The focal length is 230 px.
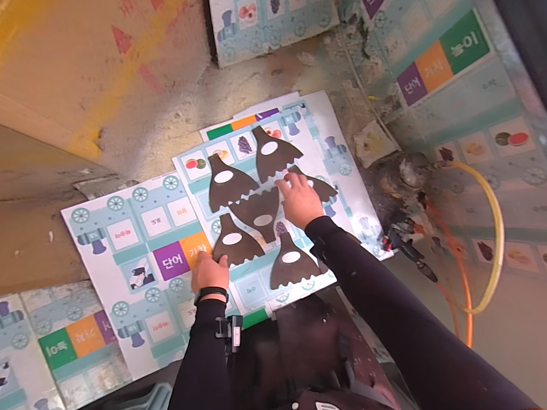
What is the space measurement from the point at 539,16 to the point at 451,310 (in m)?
0.684

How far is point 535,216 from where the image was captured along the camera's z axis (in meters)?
0.441

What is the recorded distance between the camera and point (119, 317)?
596 millimetres

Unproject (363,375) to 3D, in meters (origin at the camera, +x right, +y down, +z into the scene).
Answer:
(0.163, 0.309, 0.426)

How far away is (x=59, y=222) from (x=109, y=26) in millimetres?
490

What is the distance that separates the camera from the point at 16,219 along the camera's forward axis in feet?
1.903

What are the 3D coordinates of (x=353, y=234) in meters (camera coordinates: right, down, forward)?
(0.227, 0.085, 0.667)

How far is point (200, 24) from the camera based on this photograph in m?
0.541

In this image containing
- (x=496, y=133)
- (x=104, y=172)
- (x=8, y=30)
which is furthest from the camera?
(x=104, y=172)

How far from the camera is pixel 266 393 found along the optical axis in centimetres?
37.9

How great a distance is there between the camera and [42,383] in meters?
0.578

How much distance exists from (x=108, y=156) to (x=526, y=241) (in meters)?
0.870

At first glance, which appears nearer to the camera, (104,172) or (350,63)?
(104,172)

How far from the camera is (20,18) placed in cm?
25.6

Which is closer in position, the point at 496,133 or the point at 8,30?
the point at 8,30

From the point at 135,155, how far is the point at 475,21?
0.735 metres

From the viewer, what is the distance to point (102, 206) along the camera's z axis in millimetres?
598

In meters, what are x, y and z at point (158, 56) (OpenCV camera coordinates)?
(-0.234, -0.301, 0.477)

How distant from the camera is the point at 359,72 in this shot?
0.687 meters

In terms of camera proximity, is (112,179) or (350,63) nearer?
(112,179)

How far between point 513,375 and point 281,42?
41.33 inches

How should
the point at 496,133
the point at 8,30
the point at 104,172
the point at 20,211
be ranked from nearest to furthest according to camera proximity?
1. the point at 8,30
2. the point at 496,133
3. the point at 104,172
4. the point at 20,211

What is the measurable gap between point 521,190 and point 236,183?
1.989 feet
